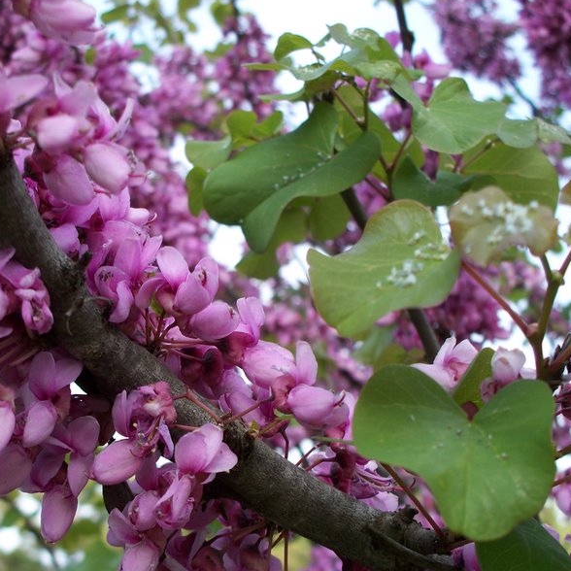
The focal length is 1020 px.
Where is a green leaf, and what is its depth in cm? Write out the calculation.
Pixel: (464, 450)
Edge pixels: (358, 400), (552, 486)
Apparent size = √((552 − 358)² + (486 − 400)²) = 212 px
Real size ≈ 4.6 cm
Depth = focal length × real size / apparent size = 1020 × 4.6 / 212 = 22.1 cm
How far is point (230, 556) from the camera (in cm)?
27.3
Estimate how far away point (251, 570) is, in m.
0.269
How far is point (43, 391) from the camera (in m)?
0.243
